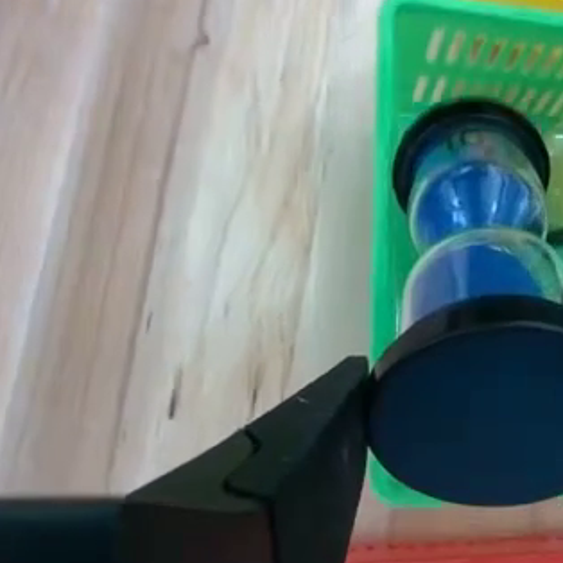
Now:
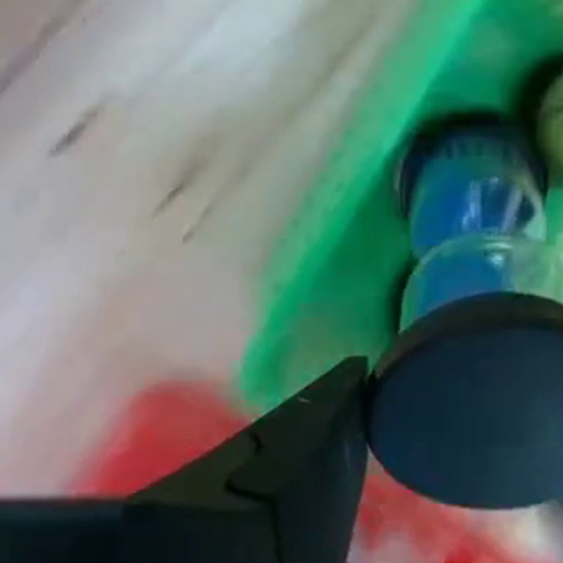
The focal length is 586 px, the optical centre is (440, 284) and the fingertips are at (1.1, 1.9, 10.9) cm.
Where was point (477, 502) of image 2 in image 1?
[487, 501]
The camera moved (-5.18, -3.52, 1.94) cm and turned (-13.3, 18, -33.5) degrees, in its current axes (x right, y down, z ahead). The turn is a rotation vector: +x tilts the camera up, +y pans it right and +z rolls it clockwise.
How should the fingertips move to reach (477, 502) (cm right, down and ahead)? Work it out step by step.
Match in image 1: (487, 501)
Lens distortion: small
Without the rotation = (487, 501) rotated by (13.3, -18, 33.5) degrees = (222, 307)
Disparity in x = 222 − 477 = -255 px
Pixels from centre = 222 − 440 = -218 px
Depth = (focal length × move right − pixels from centre × move ahead) / disparity = (586 × (-5.18) − (-218) × 1.94) / (-255) = (-3035.48 − (-422.92)) / (-255) = -2612.56 / (-255) = 10.2 cm
Right of the camera = (x − centre x) × depth / focal length = (477 − 440) × 10.2 / 586 = 0.6 cm
Down from the camera = (y − centre y) × depth / focal length = (502 − 284) × 10.2 / 586 = 3.8 cm
Offset = (right, down, depth) − fingertips = (0.6, 3.8, 10.2) − (1.1, 1.9, 10.9) = (-0.5, 1.9, -0.7) cm
Between the fingers? maybe
